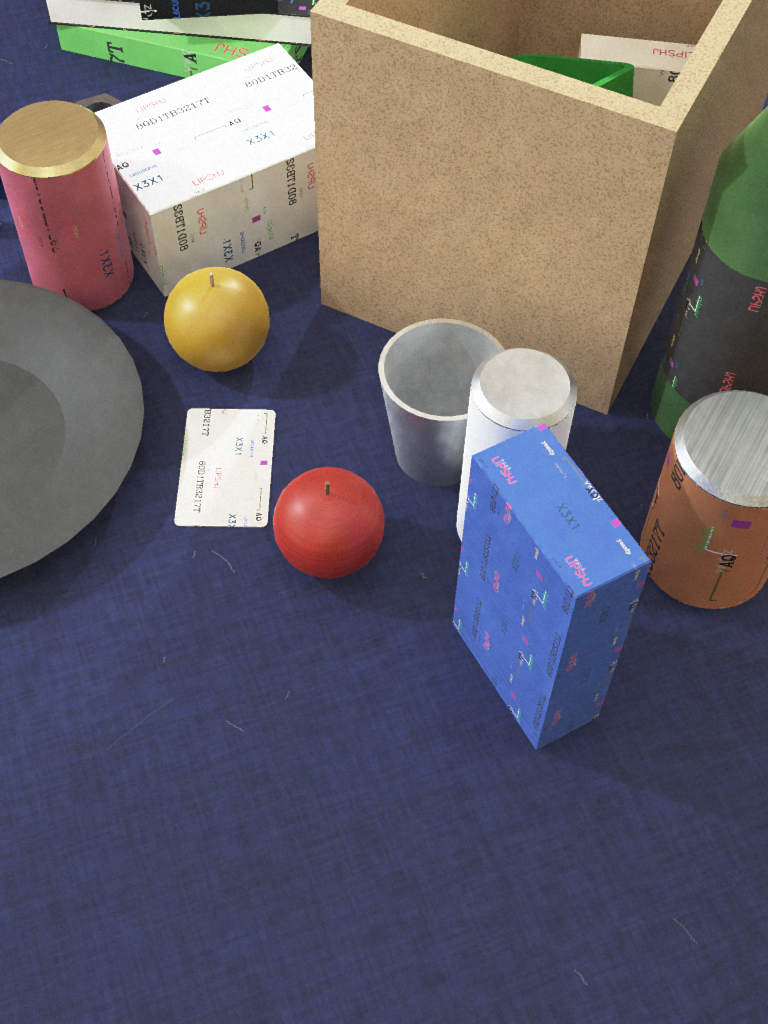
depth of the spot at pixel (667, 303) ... 872 millimeters
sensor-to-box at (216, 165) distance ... 833 millimeters
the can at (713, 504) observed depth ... 663 millimeters
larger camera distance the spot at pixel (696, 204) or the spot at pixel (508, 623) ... the spot at pixel (696, 204)
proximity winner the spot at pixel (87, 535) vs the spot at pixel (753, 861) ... the spot at pixel (753, 861)
